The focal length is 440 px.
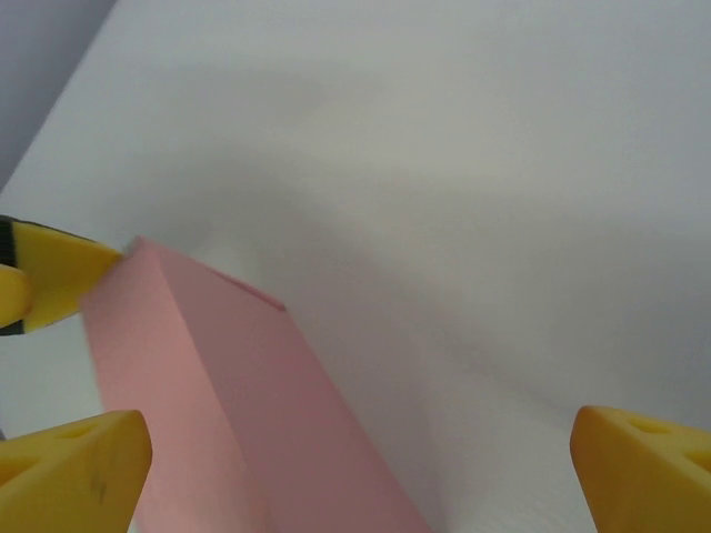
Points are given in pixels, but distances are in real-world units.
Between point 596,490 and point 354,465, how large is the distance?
0.111m

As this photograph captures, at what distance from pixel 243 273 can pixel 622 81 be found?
0.238 meters

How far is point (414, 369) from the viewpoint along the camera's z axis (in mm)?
210

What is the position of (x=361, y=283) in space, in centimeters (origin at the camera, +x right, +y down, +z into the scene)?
(0.2, 1.0, 24.1)

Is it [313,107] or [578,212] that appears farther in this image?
[313,107]

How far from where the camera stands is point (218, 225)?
0.315 m

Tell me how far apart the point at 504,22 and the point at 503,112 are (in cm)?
6.5

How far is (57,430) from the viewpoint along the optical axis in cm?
8.2

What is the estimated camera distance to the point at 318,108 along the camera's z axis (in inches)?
12.10

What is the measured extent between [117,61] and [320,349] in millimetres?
463

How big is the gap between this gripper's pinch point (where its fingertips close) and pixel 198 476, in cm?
7.1

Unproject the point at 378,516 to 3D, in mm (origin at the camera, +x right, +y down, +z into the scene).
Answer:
(8, 94, 162)

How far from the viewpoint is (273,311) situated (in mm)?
243

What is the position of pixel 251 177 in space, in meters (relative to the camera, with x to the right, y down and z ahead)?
(-0.077, -0.065, 0.316)

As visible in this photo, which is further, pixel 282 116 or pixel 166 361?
pixel 282 116

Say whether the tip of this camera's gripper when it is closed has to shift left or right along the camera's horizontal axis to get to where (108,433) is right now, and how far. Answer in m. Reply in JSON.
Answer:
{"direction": "left", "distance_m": 0.048}

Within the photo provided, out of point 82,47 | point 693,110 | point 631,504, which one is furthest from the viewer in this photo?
point 82,47

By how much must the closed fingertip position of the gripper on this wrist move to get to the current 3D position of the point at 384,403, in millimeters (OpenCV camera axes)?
(12, 32, 118)

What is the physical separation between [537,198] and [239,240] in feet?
0.627

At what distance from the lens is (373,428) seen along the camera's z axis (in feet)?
0.689

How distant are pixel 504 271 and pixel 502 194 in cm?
4.1

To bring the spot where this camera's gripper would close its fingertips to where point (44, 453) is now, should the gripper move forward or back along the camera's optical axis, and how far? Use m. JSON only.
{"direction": "back", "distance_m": 0.022}

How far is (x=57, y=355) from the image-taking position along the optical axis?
35.9 cm

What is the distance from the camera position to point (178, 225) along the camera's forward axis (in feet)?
1.107

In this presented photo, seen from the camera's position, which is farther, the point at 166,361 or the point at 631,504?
the point at 166,361

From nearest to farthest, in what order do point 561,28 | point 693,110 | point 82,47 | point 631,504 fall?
point 631,504, point 693,110, point 561,28, point 82,47

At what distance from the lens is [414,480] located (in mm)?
193
